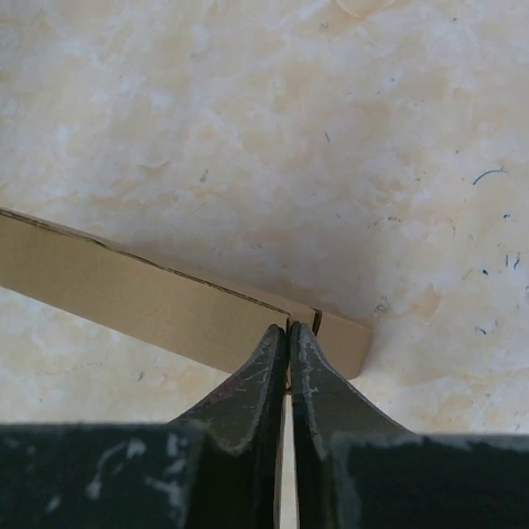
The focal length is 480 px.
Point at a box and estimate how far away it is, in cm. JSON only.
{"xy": [200, 314], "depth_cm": 17.3}
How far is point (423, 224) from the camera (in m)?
0.29
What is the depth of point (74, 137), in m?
0.37
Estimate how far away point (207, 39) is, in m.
0.36
